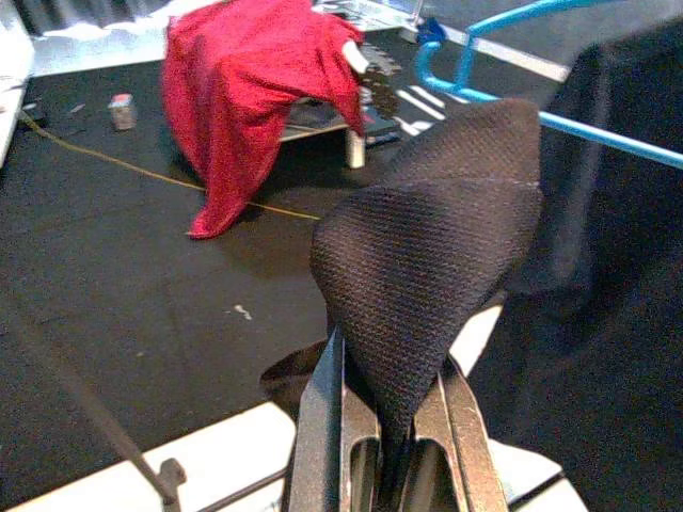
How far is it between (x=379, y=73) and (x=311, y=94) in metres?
0.199

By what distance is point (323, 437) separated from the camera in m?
0.066

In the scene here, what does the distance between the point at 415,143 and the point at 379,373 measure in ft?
0.151

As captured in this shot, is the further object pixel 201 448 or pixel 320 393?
pixel 201 448

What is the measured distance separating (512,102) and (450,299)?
44 mm

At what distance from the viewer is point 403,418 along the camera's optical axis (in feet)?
0.230

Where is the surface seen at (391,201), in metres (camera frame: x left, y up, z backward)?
(-0.009, 0.010, -0.081)

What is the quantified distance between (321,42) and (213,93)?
355mm

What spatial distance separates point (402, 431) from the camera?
7.0 centimetres

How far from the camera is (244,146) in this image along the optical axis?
3.978ft

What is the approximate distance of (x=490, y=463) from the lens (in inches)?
2.58

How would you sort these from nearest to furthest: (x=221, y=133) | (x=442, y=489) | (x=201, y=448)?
(x=442, y=489) < (x=201, y=448) < (x=221, y=133)

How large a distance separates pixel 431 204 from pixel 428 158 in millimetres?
11

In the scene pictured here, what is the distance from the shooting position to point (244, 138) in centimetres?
119.4

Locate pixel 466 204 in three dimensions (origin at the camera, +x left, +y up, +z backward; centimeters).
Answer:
(-2.2, 0.9, -7.6)

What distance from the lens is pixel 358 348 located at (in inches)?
2.96

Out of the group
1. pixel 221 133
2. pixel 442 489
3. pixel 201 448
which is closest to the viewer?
pixel 442 489

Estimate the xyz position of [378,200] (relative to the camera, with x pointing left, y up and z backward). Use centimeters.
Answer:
(-0.6, 1.0, -8.2)

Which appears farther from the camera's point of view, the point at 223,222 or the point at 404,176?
the point at 223,222

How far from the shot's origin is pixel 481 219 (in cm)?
7.5

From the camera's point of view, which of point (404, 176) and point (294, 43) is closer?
point (404, 176)

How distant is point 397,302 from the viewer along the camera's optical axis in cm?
7.3

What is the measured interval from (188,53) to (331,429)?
5.248 ft
